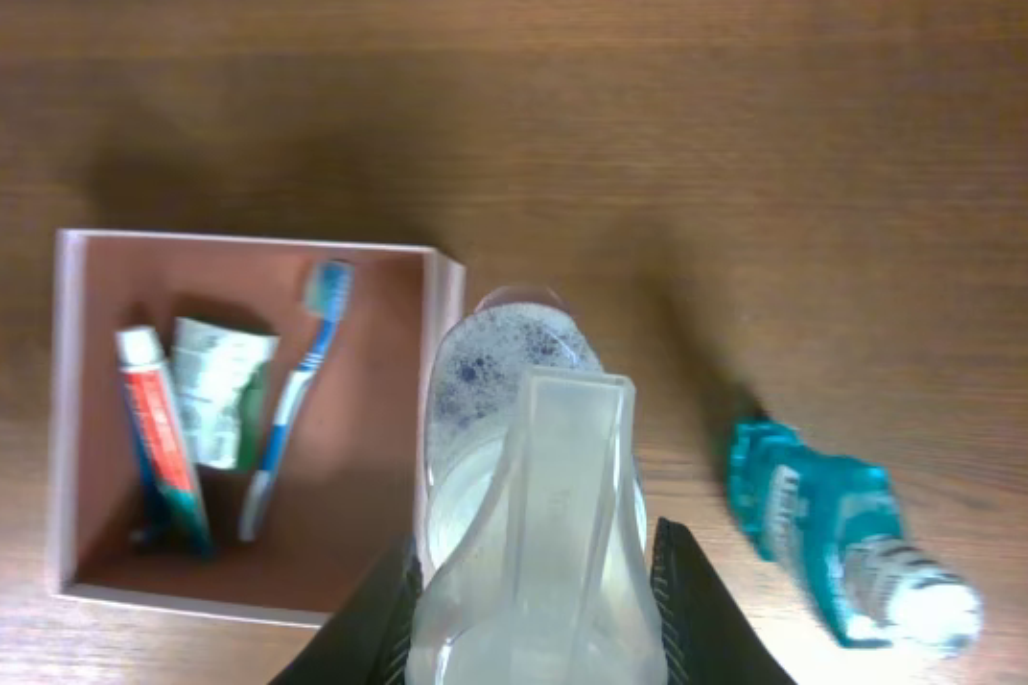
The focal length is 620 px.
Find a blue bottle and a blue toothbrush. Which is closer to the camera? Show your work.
Blue bottle: at (812, 501), depth ≈ 26.1 cm
Blue toothbrush: at (327, 292), depth ≈ 38.6 cm
Comparison: 26.1 < 38.6
Closer to the camera: blue bottle
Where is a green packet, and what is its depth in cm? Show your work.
Location: (221, 355)
Opposite edges: (205, 464), (227, 328)
Size in pixels = √((227 − 205)² + (464 − 328)²) = 138 px
Real size ≈ 8.3 cm
Depth = focal length × real size ÷ size in pixels = 620 × 8.3 ÷ 138 = 37.3 cm
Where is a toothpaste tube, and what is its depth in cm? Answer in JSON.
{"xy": [144, 367], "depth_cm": 33.9}
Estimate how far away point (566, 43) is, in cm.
38.1
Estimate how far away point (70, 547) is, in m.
0.324
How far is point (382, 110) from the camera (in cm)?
39.1
